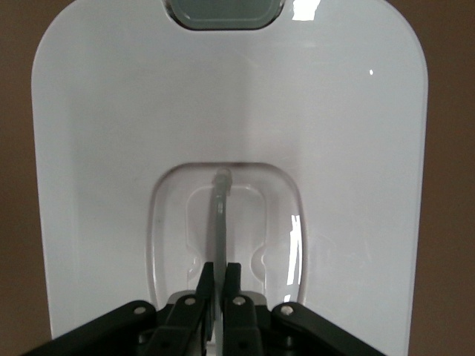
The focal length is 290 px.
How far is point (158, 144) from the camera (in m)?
0.172
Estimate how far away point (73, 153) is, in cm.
17.3
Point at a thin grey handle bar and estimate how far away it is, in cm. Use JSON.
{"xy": [221, 208], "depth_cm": 17.2}
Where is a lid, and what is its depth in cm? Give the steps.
Position in the image: (112, 148)
Edge pixels: (35, 158), (422, 179)
Apparent size = sqrt((422 - 35)^2 + (179 - 158)^2) = 388 px
Real size ≈ 23.6 cm
Depth = focal length * real size / apparent size = 290 * 23.6 / 388 = 17.6 cm
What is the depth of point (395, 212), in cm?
17.3
